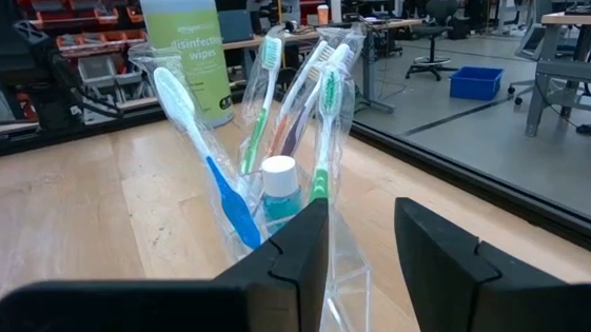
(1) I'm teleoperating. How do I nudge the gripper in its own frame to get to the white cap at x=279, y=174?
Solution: 4.1 centimetres left, 3.3 centimetres down, 10.2 centimetres forward.
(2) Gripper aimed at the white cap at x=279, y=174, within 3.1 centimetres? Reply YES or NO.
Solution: NO.
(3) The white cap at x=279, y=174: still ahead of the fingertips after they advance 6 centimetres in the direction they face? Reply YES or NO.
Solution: YES.
